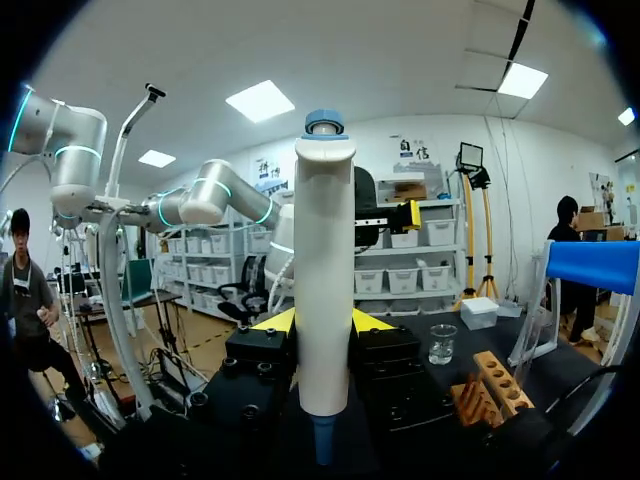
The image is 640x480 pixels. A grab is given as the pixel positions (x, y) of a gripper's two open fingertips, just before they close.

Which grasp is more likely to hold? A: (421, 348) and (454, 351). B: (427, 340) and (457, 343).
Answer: B

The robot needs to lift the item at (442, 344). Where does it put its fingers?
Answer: [[424, 341], [459, 342]]

